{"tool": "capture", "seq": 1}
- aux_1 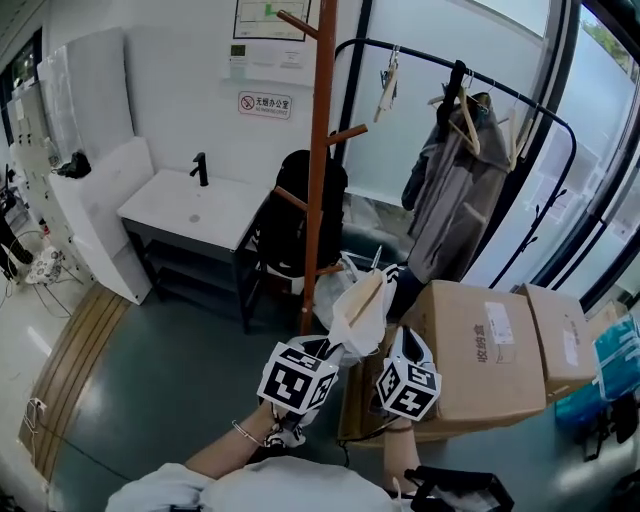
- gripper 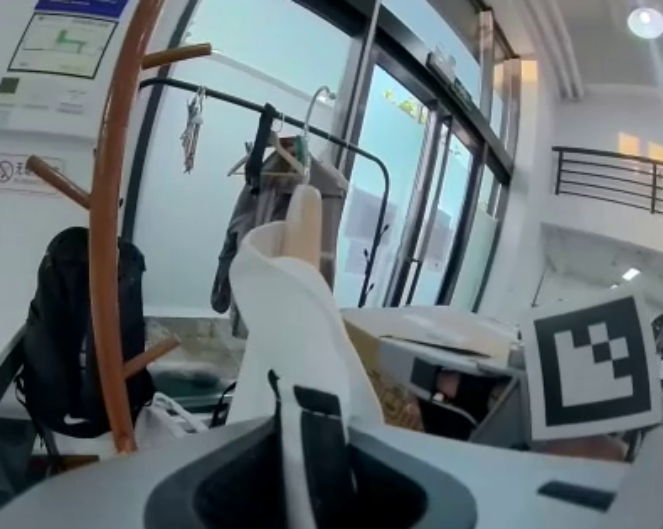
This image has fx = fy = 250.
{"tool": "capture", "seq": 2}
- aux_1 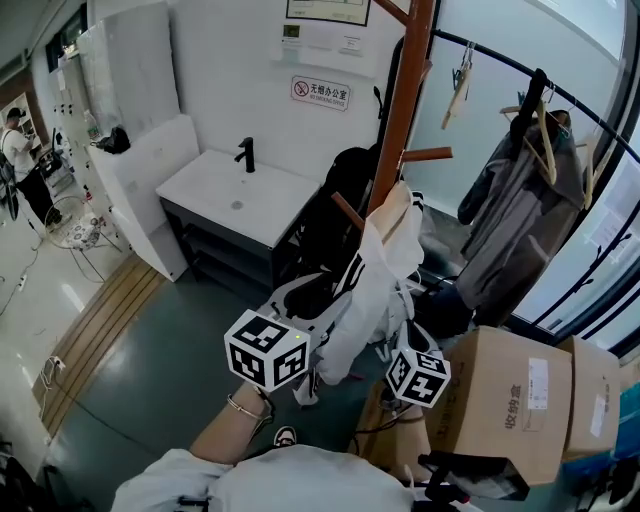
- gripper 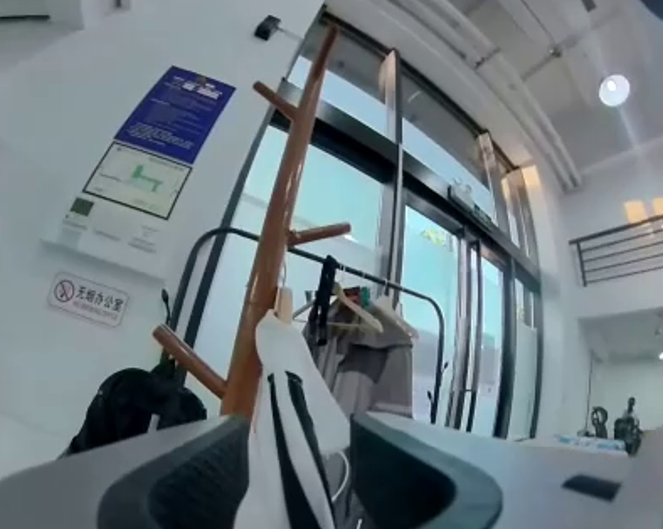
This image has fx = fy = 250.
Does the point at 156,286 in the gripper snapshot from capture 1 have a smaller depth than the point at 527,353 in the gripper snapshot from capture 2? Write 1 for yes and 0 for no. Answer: 1
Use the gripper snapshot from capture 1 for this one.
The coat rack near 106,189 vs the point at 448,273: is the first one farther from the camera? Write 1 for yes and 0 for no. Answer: 0
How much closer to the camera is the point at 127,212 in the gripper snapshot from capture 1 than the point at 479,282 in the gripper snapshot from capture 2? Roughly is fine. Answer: 48 inches
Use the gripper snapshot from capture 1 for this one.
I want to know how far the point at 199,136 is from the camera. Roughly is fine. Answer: Approx. 38 inches
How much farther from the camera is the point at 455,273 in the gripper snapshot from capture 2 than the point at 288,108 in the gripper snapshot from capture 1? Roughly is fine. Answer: 30 inches
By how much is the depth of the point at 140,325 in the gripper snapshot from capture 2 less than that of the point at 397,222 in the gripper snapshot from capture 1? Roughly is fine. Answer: 51 inches
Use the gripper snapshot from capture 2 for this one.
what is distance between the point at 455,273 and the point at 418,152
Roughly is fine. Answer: Approx. 44 inches
